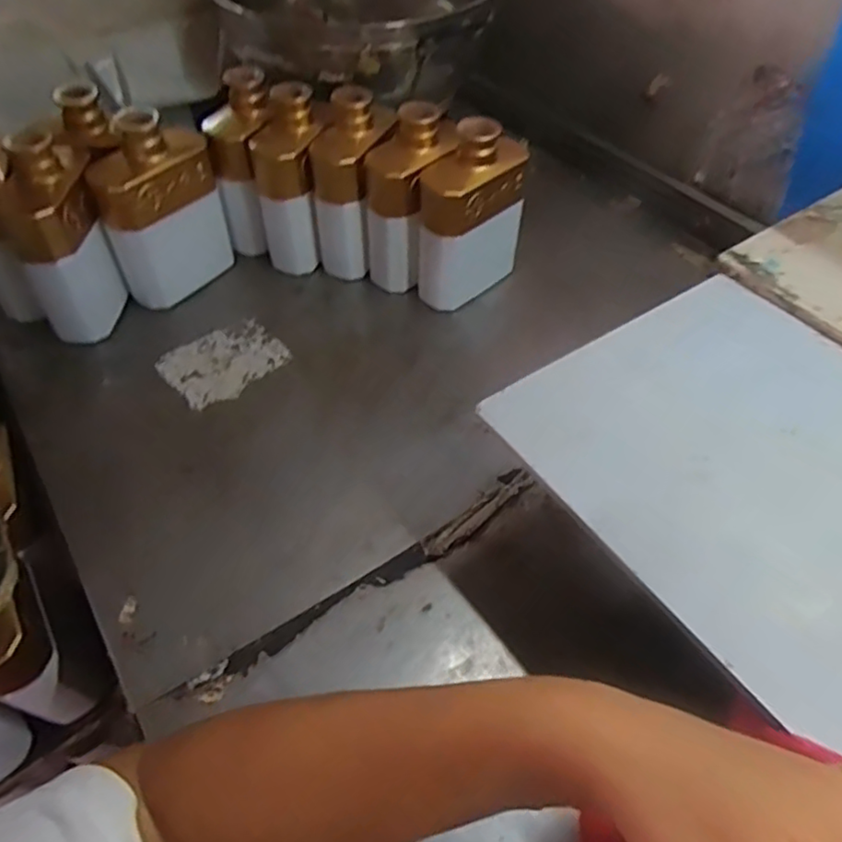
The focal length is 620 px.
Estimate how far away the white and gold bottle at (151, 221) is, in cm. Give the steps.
Edge pixels: (125, 108), (194, 293)
Physical size ≈ 18.9 cm
Apparent size = √((194 − 125)² + (293 − 108)²) = 197 px
Depth = focal length × physical size ÷ apparent size = 620 × 18.9 ÷ 197 = 59.5 cm
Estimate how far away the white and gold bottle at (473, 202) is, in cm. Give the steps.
Edge pixels: (478, 115), (455, 310)
Physical size ≈ 18.6 cm
Apparent size = √((478 − 455)² + (310 − 115)²) = 196 px
Depth = focal length × physical size ÷ apparent size = 620 × 18.6 ÷ 196 = 58.8 cm
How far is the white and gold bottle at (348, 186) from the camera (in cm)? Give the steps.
Edge pixels: (362, 87), (326, 272)
Physical size ≈ 18.5 cm
Apparent size = √((362 − 326)² + (272 − 87)²) = 188 px
Depth = focal length × physical size ÷ apparent size = 620 × 18.5 ÷ 188 = 61.0 cm
